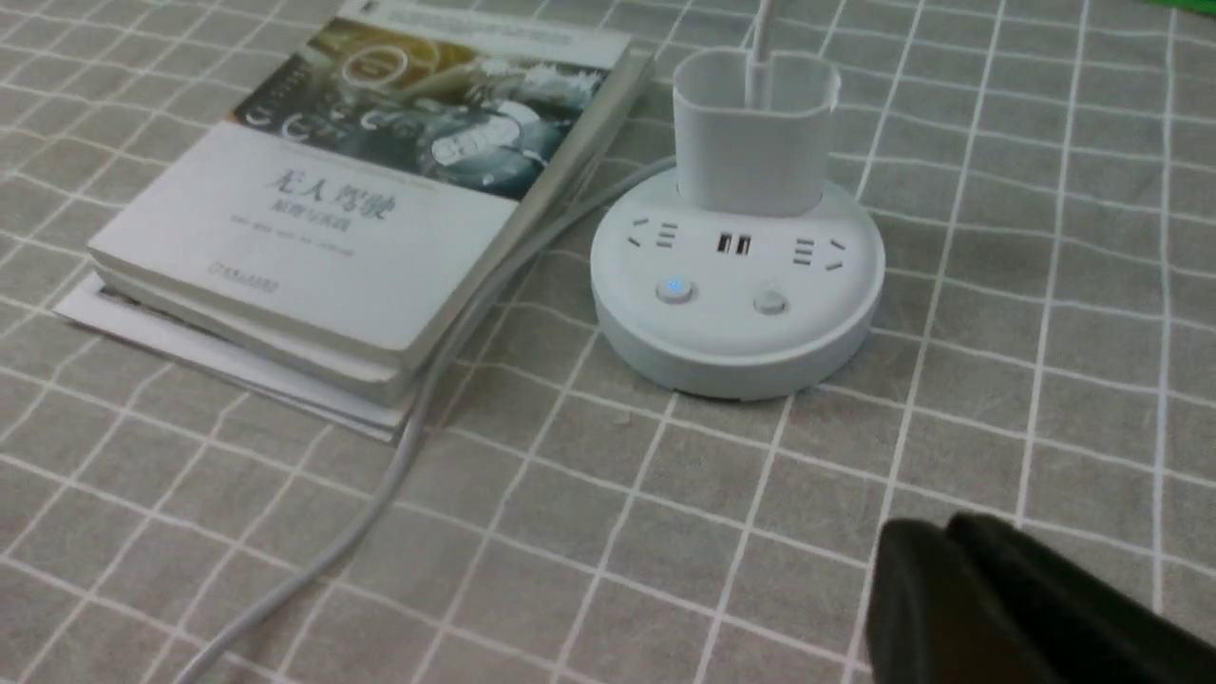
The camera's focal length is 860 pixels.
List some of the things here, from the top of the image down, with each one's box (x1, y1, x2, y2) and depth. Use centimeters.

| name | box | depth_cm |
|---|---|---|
| book | [88, 0, 653, 406] | 40.3 |
| white power adapter | [591, 48, 885, 400] | 37.4 |
| round white power strip | [591, 170, 885, 401] | 36.5 |
| book | [54, 274, 414, 442] | 42.1 |

